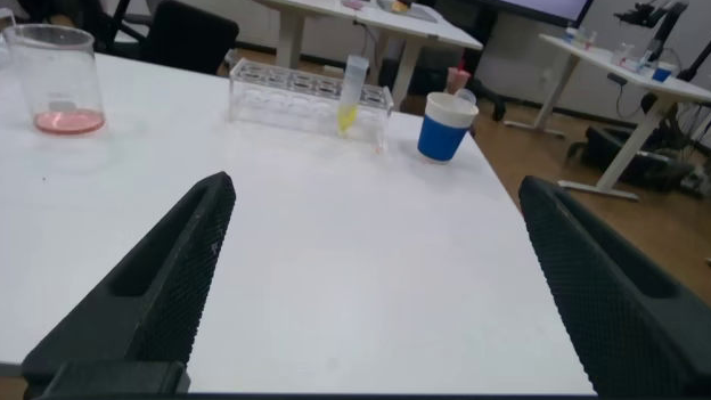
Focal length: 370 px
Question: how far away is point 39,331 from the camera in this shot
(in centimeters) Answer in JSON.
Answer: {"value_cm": 25.1}

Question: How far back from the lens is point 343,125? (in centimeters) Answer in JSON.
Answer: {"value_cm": 57.0}

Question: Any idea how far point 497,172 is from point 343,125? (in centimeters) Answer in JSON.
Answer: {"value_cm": 194.3}

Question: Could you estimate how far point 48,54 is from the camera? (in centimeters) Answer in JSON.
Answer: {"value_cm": 37.7}

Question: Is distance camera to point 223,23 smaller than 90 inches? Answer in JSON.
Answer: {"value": true}

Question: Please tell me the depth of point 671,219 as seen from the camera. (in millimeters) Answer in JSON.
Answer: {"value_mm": 2266}

